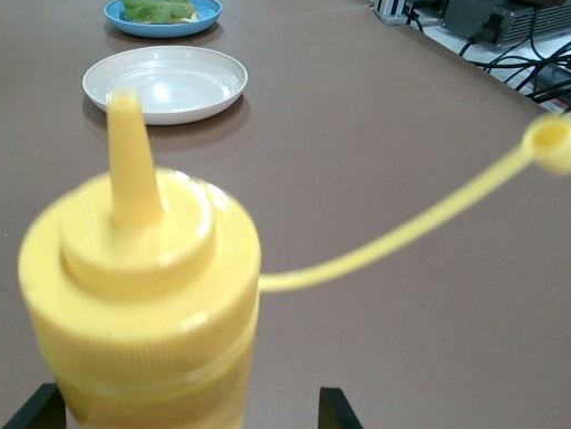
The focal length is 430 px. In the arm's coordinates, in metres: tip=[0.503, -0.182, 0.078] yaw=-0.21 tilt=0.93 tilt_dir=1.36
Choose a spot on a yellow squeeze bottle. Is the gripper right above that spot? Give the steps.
Yellow squeeze bottle: at (144, 305)
Going straight down, the gripper lands at: (196, 397)
Offset right in the image ~ -0.007 m
Offset up in the image ~ -0.020 m (measured in the arm's xy plane; from this camera angle, the point appears above the landing spot)
Image right, in the arm's axes = (cos(yaw), sin(yaw)) = (cos(-0.21), sin(-0.21)) = (0.978, -0.208)
Image up, in the arm's axes = (-sin(yaw), cos(yaw)) = (0.208, 0.978)
Move = offset right * image right + offset up * image up = -0.007 * (0.978, -0.208) + (-0.020) * (0.208, 0.978) = (-0.011, -0.018) m
Goal = tip + move = (0.503, -0.182) + (-0.011, -0.018) = (0.492, -0.200) m
Length of the move = sqrt((-0.011)**2 + (-0.018)**2) = 0.021 m
Lined up (within 0.02 m)? 0.021 >= 0.02, so no
